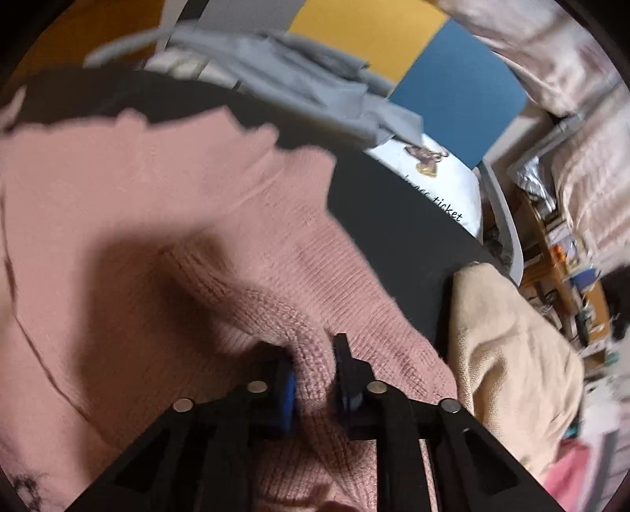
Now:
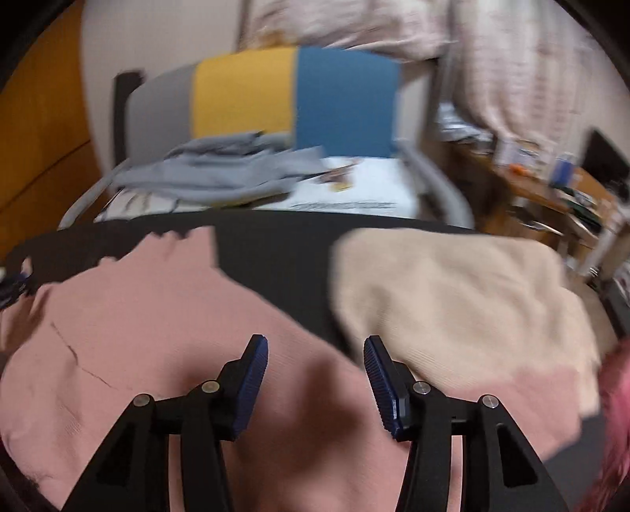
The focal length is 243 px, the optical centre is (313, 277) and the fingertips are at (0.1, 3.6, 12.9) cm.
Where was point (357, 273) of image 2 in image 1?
[481, 323]
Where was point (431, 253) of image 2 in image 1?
[527, 328]
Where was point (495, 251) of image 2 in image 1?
[557, 351]
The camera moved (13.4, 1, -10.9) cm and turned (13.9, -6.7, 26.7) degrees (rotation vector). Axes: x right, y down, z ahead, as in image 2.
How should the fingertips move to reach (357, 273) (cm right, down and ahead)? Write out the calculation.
Same point in image 1: (481, 323)
Lens distortion: too large to triangulate
Depth ~ 26.4 cm
Right of the camera = (x - centre x) * depth / focal length = (357 - 313) * 26.4 / 243 = 4.8 cm
Down from the camera = (y - centre y) * depth / focal length = (273 - 277) * 26.4 / 243 = -0.4 cm
From the fingertips = (right, down, depth) - fingertips = (4.8, -0.4, 26.4) - (0.1, 3.6, 12.9) = (4.7, -4.0, 13.5) cm
Between the fingers? no
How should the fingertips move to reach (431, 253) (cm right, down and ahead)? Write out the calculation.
Same point in image 1: (527, 328)
Lens distortion: too large to triangulate
Depth ~ 26.3 cm
Right of the camera ~ 13.9 cm
Down from the camera ~ -2.8 cm
From the fingertips = (right, down, depth) - fingertips = (13.9, -2.8, 26.3) - (0.1, 3.6, 12.9) = (13.8, -6.4, 13.4) cm
Between the fingers? no
